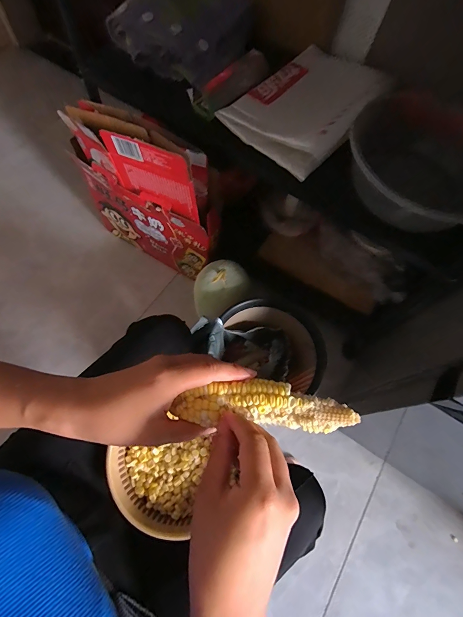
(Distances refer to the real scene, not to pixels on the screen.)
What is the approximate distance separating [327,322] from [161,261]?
56.5 centimetres

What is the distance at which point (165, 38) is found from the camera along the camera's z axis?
0.708 m

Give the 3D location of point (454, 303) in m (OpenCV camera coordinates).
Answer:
(0.468, -0.011, 0.672)

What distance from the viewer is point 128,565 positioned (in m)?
0.392

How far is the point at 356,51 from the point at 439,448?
38.71 inches

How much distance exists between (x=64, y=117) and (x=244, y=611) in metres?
0.831

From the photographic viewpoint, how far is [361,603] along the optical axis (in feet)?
2.444

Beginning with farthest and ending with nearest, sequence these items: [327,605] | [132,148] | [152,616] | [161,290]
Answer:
1. [161,290]
2. [327,605]
3. [132,148]
4. [152,616]

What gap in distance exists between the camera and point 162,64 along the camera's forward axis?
0.725 metres

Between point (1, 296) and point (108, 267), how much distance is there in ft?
1.142

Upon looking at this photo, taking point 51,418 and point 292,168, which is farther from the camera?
point 292,168

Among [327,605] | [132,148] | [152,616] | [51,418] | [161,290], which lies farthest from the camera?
[161,290]

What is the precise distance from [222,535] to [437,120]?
796 millimetres

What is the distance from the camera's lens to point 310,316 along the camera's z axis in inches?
39.77

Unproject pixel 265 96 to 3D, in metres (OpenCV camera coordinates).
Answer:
(0.073, -0.456, 0.687)

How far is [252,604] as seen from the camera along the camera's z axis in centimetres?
19.5

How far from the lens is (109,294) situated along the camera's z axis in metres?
1.046

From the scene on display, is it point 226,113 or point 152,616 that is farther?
point 226,113

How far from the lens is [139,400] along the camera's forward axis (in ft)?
0.797

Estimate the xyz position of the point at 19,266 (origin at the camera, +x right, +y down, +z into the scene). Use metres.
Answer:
(-0.718, -0.143, 1.081)

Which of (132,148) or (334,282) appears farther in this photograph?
(334,282)

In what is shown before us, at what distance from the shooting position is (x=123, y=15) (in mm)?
730

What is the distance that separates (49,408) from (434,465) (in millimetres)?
932
